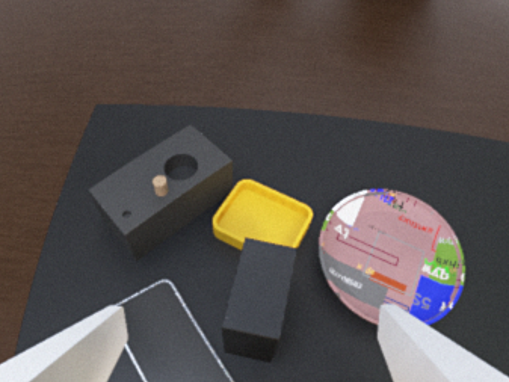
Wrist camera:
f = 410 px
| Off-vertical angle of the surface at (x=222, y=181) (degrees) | 0° |
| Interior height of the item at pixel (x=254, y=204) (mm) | 14 mm |
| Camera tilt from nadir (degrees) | 36° |
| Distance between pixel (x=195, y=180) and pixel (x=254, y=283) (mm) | 133 mm |
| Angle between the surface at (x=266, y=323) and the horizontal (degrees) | 0° |
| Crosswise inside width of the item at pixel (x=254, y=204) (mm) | 64 mm |
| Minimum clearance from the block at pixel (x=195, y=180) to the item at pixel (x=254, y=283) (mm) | 85 mm |
